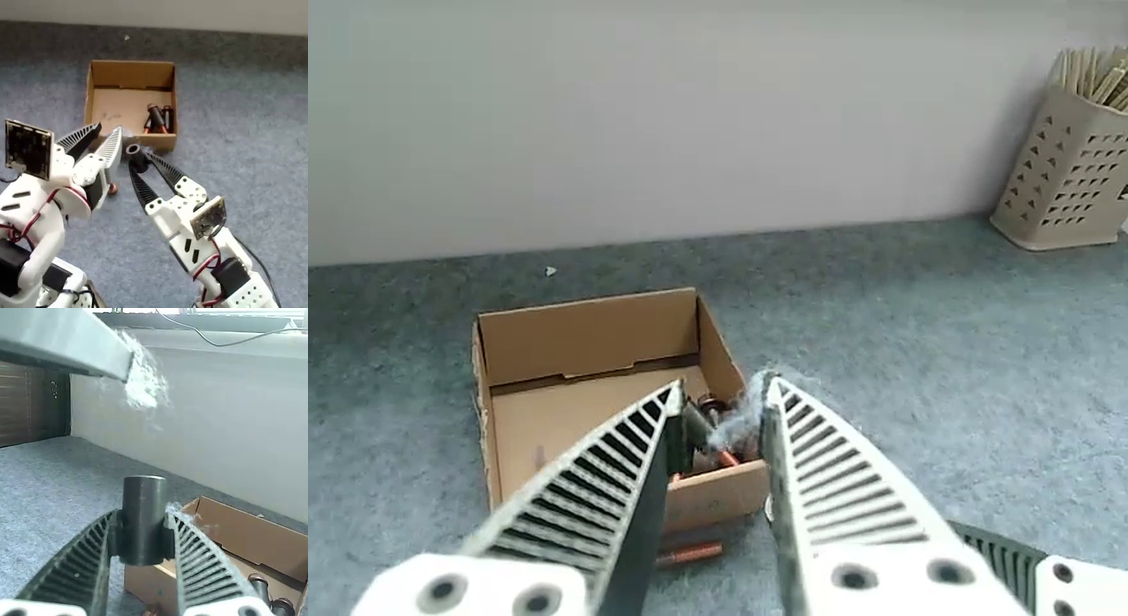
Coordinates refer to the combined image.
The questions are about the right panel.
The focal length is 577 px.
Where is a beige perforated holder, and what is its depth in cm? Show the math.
Location: (1075, 165)
Edges: (1044, 250), (1108, 109)
Apparent size = √((1108 − 1044)² + (250 − 109)²) = 155 px
Real size ≈ 15.6 cm
Depth = focal length × real size ÷ apparent size = 577 × 15.6 ÷ 155 = 58.1 cm
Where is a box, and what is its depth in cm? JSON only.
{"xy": [584, 332], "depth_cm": 39.7}
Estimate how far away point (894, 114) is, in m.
0.548
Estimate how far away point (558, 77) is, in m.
0.431
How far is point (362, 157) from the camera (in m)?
0.424
